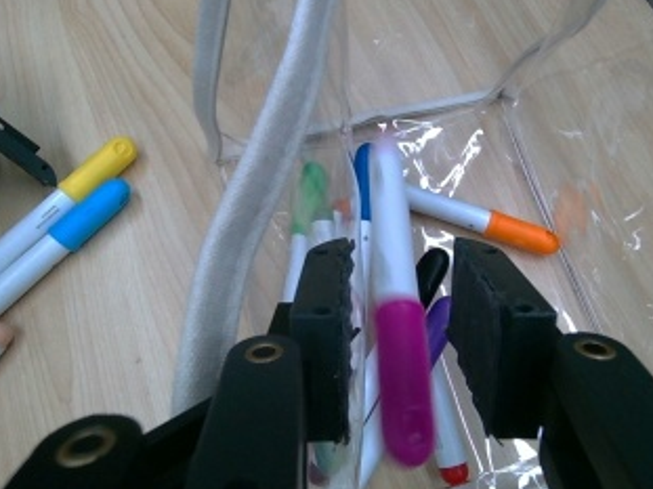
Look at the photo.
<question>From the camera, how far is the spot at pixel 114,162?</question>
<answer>The camera is 0.272 metres from the spot at pixel 114,162.</answer>
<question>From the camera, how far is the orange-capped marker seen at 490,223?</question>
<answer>The camera is 0.266 metres from the orange-capped marker seen at 490,223.</answer>
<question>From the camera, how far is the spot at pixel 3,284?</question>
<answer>The camera is 0.248 metres from the spot at pixel 3,284.</answer>
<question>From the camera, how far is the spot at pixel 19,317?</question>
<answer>The camera is 0.257 metres from the spot at pixel 19,317.</answer>
